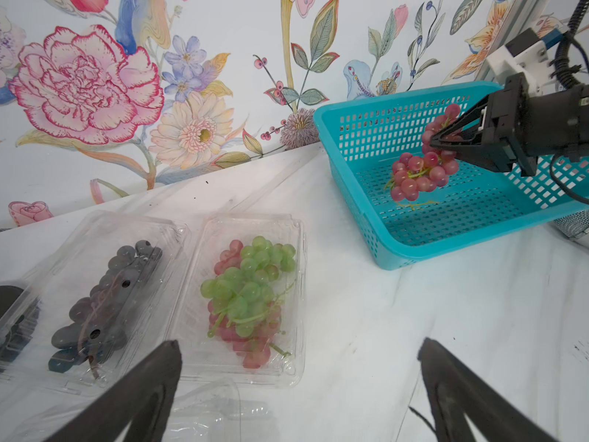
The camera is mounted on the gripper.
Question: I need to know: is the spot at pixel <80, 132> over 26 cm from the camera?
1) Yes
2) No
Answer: 1) Yes

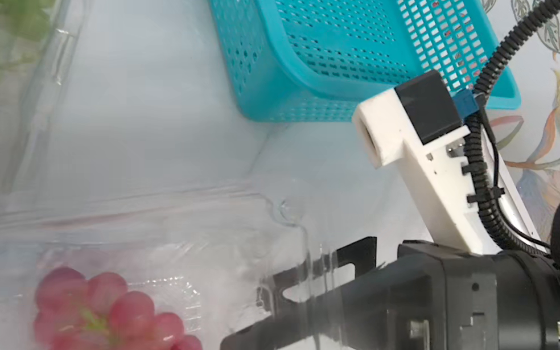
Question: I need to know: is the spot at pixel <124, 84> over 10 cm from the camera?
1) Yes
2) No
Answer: 1) Yes

